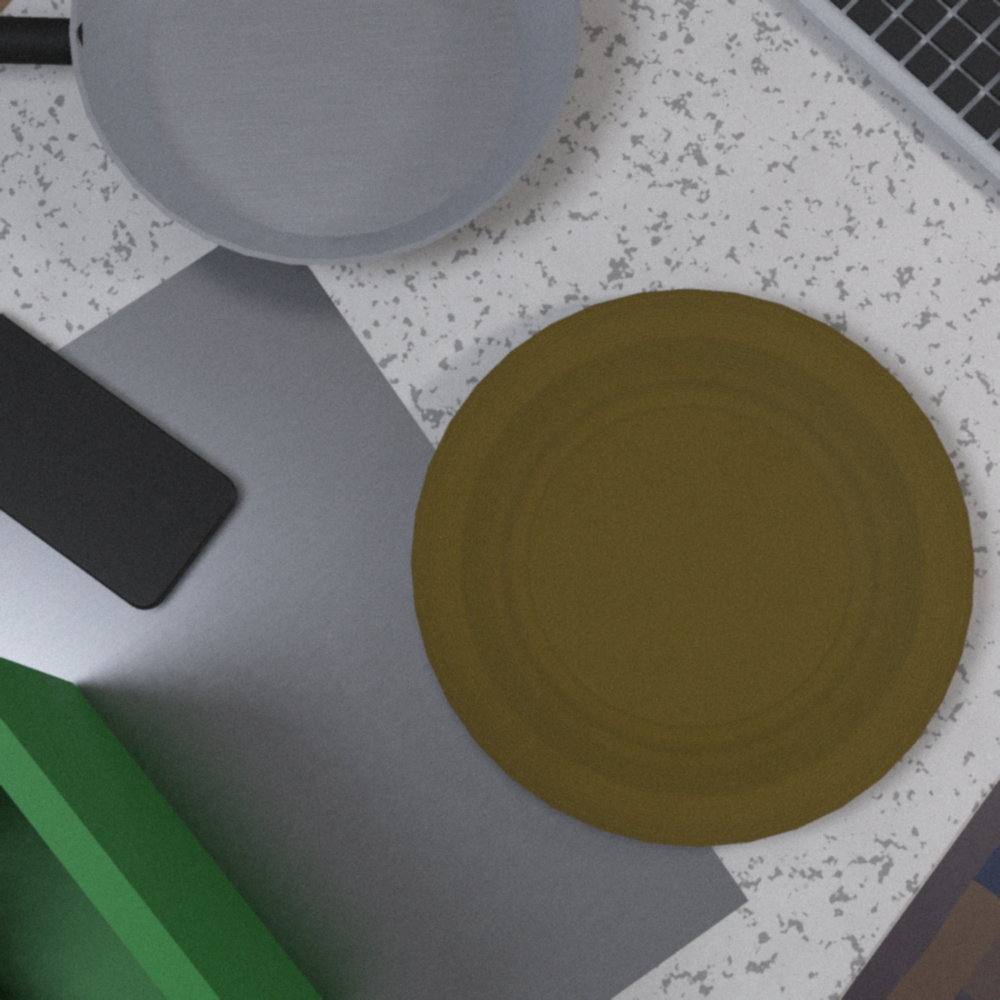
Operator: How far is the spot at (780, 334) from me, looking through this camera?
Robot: 894 millimetres
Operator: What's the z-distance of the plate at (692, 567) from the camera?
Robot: 887 millimetres
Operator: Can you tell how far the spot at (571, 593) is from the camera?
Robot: 885 millimetres
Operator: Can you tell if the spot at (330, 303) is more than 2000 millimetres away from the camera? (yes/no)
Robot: no
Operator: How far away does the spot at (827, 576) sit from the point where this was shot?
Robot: 886 millimetres
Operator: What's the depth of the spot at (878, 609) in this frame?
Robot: 879 millimetres
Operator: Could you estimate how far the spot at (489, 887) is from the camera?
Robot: 865 millimetres
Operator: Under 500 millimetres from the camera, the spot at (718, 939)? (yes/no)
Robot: no
